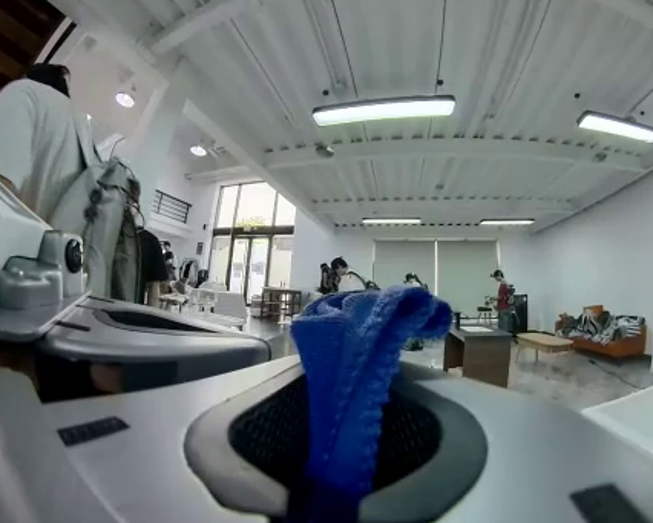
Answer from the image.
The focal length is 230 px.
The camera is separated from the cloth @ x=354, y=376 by 2.9 in.
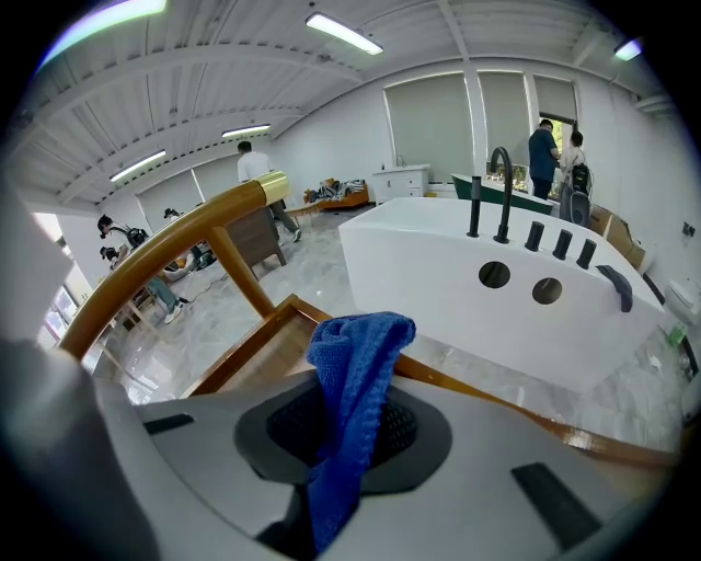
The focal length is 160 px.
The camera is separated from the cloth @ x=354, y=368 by 3.0 in.
